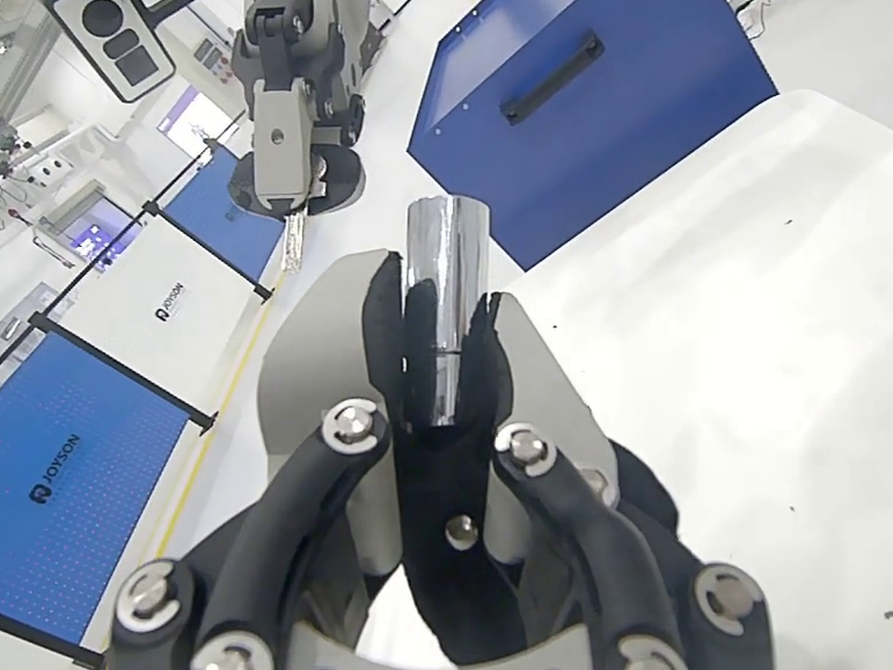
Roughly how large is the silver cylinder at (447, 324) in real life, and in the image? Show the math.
Physical size ≈ 5.2 cm
Opposite edges: (447, 196), (447, 427)
Size in the image = 427 − 196 = 231 px
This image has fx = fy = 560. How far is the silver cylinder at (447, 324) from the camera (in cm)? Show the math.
Distance = focal length × physical size / size in the image = 560 × 5.2 / 231 = 12.6 cm
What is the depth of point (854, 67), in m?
1.472
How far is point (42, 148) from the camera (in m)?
5.311
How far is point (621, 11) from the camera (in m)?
0.624
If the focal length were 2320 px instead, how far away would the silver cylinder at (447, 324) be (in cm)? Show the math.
Distance = focal length × physical size / size in the image = 2320 × 5.2 / 231 = 52.2 cm
